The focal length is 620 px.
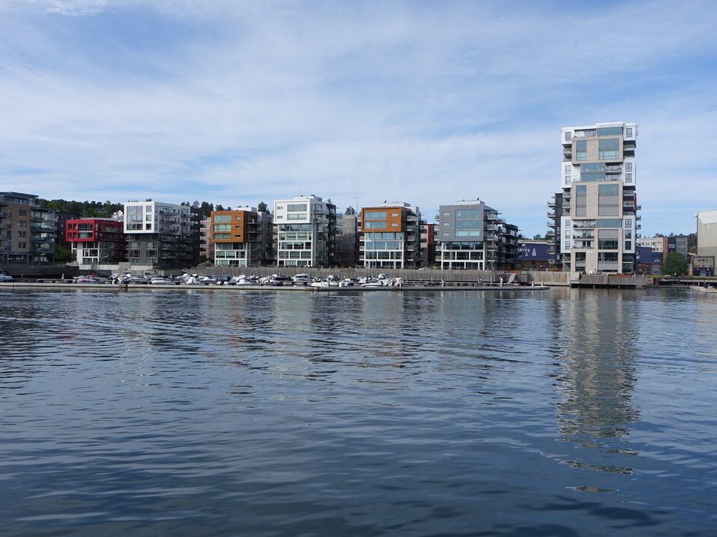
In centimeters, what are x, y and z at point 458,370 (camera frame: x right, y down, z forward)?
(507, 521, 3191)

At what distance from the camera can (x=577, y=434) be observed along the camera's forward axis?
19658 millimetres

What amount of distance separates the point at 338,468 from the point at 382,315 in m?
55.3

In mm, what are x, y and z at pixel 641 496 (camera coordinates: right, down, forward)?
(6336, 5130, 14306)

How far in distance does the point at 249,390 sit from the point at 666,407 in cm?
1621

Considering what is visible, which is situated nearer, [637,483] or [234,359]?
[637,483]

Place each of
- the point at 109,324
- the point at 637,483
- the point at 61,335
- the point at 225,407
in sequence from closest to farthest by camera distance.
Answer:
the point at 637,483
the point at 225,407
the point at 61,335
the point at 109,324

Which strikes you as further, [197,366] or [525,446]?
[197,366]

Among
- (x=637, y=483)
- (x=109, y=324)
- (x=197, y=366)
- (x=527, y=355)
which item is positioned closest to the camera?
(x=637, y=483)

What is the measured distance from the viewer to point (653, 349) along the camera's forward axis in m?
42.4

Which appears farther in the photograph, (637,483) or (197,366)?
(197,366)

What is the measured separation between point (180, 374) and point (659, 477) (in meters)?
21.3

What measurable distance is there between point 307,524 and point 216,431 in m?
7.63

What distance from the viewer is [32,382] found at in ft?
88.4

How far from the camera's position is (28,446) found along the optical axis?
17.1 metres

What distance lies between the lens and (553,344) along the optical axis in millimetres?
44154

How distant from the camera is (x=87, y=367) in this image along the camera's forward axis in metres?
31.5

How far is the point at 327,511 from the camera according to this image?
13.0 meters

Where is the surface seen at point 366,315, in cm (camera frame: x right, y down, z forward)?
(91, 532, 7087)

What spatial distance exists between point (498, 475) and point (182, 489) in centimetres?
752

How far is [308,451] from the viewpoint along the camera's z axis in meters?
17.2

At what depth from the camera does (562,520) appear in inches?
505

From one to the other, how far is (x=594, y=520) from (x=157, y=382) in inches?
793
